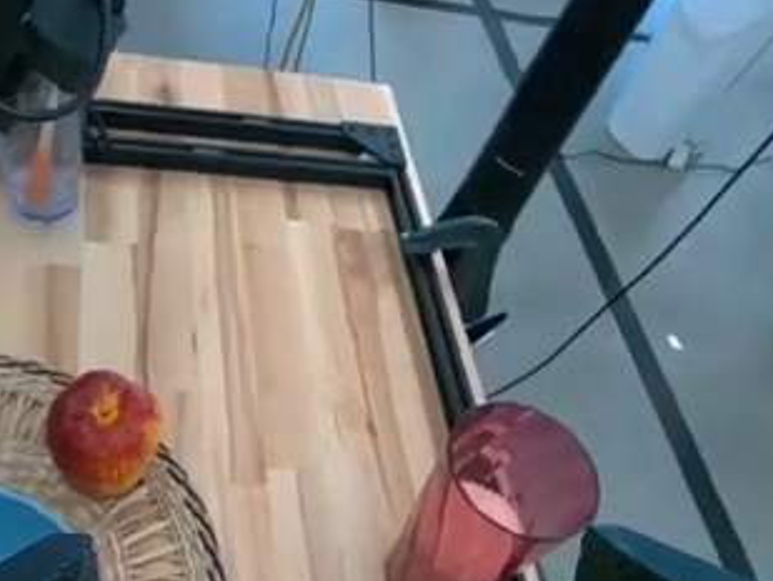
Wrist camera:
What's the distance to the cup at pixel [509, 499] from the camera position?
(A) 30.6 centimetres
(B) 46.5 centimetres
B

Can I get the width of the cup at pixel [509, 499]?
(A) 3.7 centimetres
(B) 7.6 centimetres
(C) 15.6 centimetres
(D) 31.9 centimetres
B

